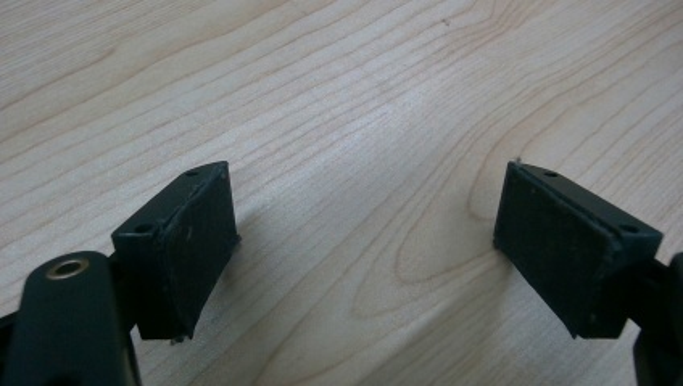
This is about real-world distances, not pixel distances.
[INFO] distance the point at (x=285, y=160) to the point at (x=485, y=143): 6.6 cm
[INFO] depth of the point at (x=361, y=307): 9.6 cm
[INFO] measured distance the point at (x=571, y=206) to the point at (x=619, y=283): 1.6 cm
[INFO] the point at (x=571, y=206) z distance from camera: 7.0 cm
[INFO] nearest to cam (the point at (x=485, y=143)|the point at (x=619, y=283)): The point at (x=619, y=283)
